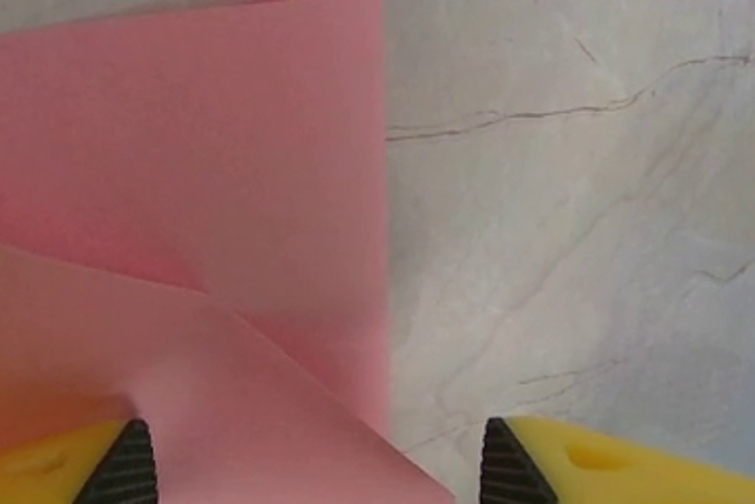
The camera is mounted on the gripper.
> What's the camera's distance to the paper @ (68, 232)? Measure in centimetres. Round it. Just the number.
8
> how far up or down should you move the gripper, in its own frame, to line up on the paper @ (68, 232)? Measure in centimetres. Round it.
3 up
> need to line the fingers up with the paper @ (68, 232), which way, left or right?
left
